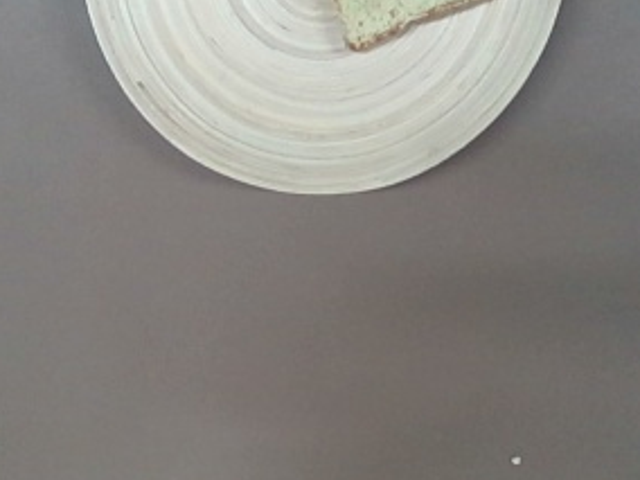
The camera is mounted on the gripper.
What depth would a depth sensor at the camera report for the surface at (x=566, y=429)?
65.0 cm
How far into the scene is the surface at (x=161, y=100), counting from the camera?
58.1 cm
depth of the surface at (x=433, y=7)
55.1 cm
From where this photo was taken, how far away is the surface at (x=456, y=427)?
65.1 cm
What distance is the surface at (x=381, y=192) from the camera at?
61.6 cm
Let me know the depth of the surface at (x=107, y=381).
64.4 cm
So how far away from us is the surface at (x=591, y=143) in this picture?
60.5 cm
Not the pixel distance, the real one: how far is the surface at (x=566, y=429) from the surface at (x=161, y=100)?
37.6 cm
